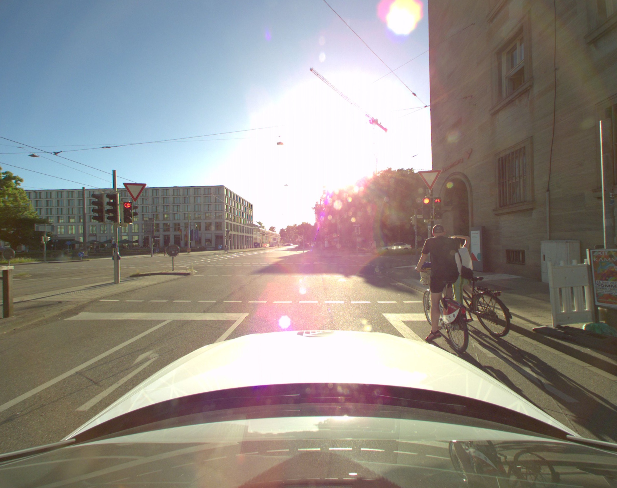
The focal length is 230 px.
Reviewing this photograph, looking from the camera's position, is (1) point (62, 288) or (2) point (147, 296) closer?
(2) point (147, 296)

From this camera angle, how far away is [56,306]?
18.9 ft

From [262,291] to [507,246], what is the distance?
9.44 m

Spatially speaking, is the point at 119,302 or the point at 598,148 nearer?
the point at 598,148

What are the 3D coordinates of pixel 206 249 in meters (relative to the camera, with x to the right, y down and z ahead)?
(-35.28, 2.26, 76.37)

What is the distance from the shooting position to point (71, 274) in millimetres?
13979

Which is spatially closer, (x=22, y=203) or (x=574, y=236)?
(x=574, y=236)

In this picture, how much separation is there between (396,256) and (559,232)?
16328mm

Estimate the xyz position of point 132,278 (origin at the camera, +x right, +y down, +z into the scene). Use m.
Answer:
(-8.52, 1.66, 10.89)

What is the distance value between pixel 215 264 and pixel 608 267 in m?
18.8

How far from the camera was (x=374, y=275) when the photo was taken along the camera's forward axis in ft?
37.6

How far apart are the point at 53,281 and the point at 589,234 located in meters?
20.2

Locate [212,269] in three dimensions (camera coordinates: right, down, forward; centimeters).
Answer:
(-641, 166, 1469)

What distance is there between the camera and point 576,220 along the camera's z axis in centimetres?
655

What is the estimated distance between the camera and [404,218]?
143 ft

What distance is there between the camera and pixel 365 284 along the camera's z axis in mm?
8870

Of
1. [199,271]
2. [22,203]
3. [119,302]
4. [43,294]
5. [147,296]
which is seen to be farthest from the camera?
[22,203]

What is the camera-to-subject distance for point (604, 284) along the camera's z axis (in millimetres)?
3501

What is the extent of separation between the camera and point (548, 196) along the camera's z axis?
24.0 feet

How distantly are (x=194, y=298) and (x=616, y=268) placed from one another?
872 cm

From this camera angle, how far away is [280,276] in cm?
1131

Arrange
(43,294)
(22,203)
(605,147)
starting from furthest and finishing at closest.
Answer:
1. (22,203)
2. (43,294)
3. (605,147)

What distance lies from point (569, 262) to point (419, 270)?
87.3 inches
